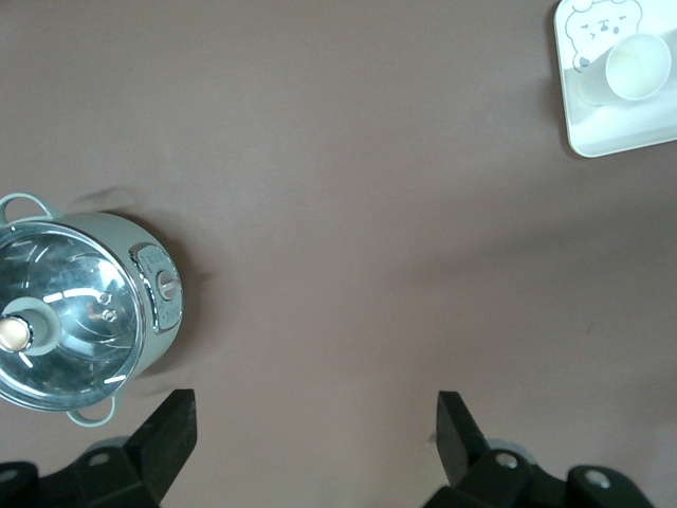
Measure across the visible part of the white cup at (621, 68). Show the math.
Real size ≈ 7.6 cm
Opposite edges: (609, 50), (643, 99)
Size in pixels = sqrt((643 - 609)^2 + (99 - 50)^2) = 60 px
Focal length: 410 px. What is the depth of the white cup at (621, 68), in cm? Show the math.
Distance = focal length * real size / size in pixels = 410 * 7.6 / 60 = 51.9 cm
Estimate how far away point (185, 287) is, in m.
0.63
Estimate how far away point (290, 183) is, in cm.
60.1
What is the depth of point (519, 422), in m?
0.65
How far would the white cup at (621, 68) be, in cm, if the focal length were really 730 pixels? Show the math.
Distance = focal length * real size / size in pixels = 730 * 7.6 / 60 = 92.5 cm
